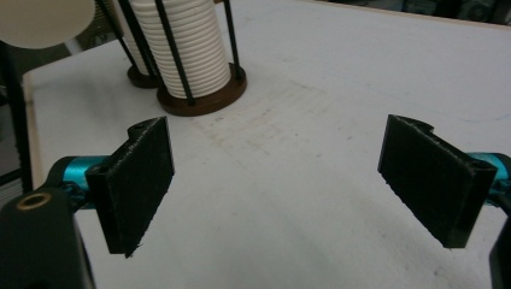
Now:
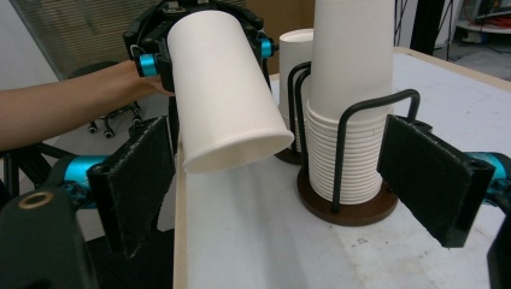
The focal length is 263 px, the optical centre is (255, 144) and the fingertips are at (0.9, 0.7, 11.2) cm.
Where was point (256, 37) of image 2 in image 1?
out of view
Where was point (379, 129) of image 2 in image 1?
[199, 7]
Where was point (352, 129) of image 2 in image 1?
[172, 9]
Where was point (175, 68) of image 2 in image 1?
out of view
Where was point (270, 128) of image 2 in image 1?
out of view
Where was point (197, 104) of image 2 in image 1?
out of view
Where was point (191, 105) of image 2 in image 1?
out of view
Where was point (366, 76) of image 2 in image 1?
out of view
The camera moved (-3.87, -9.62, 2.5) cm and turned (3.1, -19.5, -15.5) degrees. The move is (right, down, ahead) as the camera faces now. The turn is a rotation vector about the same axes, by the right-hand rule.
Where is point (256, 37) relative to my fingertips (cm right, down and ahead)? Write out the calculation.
Same point in image 1: out of view, so can't triangulate
Estimated depth ≈ 22.4 cm
Right of the camera = (x - centre x) × depth / focal length = (256 - 255) × 22.4 / 263 = 0.1 cm
Down from the camera = (y - centre y) × depth / focal length = (37 - 144) × 22.4 / 263 = -9.1 cm
Offset = (right, down, depth) - fingertips = (0.1, -9.1, 22.4) - (0.9, 0.7, 11.2) = (-0.8, -9.8, 11.2) cm
Between the fingers? no
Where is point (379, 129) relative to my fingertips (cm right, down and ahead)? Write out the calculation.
Same point in image 1: (199, 7)
Lens distortion: small
With the camera's turn undone = (199, 7) rotated by (-3.1, 19.5, 15.5) degrees = (325, 26)
Shift in y = 26 - 129 = -103 px
Pixels from centre = 26 - 144 = -118 px
Depth = (focal length × move down - pixels from centre × move ahead) / shift = (263 × (-9.62) - (-118) × 2.5) / (-103) = (-2530.06 - (-295)) / (-103) = -2235.06 / (-103) = 21.7 cm
Right of the camera = (x - centre x) × depth / focal length = (379 - 255) × 21.7 / 263 = 10.2 cm
Down from the camera = (y - centre y) × depth / focal length = (129 - 144) × 21.7 / 263 = -1.2 cm
Offset = (right, down, depth) - fingertips = (10.2, -1.2, 21.7) - (0.9, 0.7, 11.2) = (9.3, -1.9, 10.5) cm
Between the fingers? no
